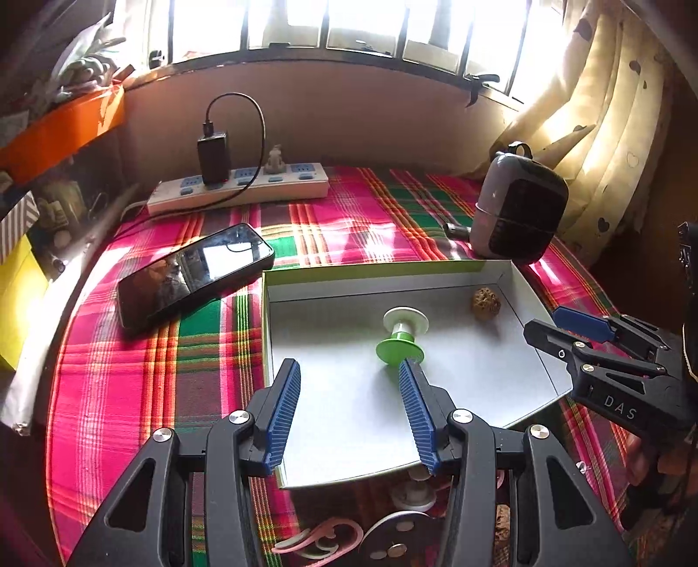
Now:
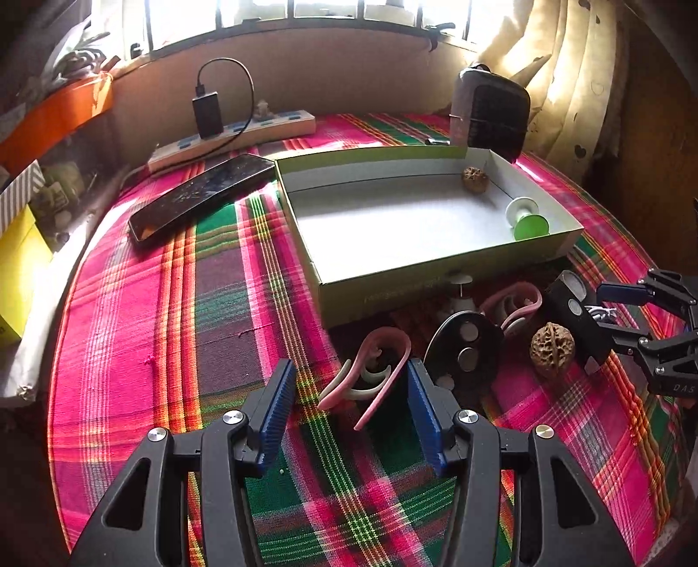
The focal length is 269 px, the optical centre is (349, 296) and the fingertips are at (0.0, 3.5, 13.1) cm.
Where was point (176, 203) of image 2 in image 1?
[162, 285]
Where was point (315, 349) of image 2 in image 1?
[277, 502]
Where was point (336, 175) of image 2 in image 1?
[331, 289]
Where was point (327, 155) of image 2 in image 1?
[324, 271]
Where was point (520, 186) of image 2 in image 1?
[531, 312]
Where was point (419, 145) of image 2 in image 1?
[433, 246]
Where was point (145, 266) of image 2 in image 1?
[129, 358]
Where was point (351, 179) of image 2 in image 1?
[348, 293]
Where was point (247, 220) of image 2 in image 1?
[230, 332]
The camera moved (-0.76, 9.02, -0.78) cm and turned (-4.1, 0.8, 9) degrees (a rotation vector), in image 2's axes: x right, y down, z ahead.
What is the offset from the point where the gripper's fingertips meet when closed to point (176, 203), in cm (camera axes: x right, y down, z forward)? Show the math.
Same point in image 1: (162, 285)
Lens distortion: too large to triangulate
Estimated depth ≈ 20.6 cm
Right of the camera ≈ -16.4 cm
Down from the camera ≈ -8.8 cm
Offset = (right, down, depth) - fingertips = (-16.4, -8.8, 20.6) - (0.0, 3.5, 13.1) = (-16.4, -12.3, 7.5) cm
Between the fingers? no
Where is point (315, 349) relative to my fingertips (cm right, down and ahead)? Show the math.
Same point in image 1: (277, 502)
Lens distortion: too large to triangulate
Estimated depth ≈ 13.5 cm
Right of the camera = (x - centre x) · depth / focal length = (315 - 349) · 13.5 / 269 = -1.7 cm
Down from the camera = (y - centre y) · depth / focal length = (349 - 296) · 13.5 / 269 = 2.7 cm
Offset = (right, down, depth) - fingertips = (-1.7, 2.7, 13.5) - (0.0, 3.5, 13.1) = (-1.7, -0.8, 0.4) cm
Between the fingers? maybe
